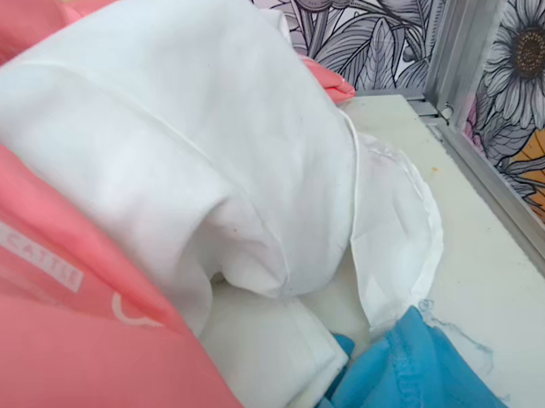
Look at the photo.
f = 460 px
Q1. Figure out whether point 141,262 or point 283,12 is nearer the camera.
A1. point 141,262

Q2. Guess how far point 260,122 is from the lens. Measure in cm. Round it.
A2. 18

Q3. Pick the nearer of point 222,238 and point 8,74.
A3. point 8,74

Q4. Say how far point 449,229 is from point 222,238. Measure in cm. Round it.
A4. 20

Q5. I'd like the distance from the camera to point 421,387. Measure in cm. Round it.
A5. 16

Q6. Distance from point 260,122 to point 8,74, in cm? Round it.
A6. 9

Q7. Straight-line distance, point 421,387 to point 283,12, in cm? Round it.
A7. 35

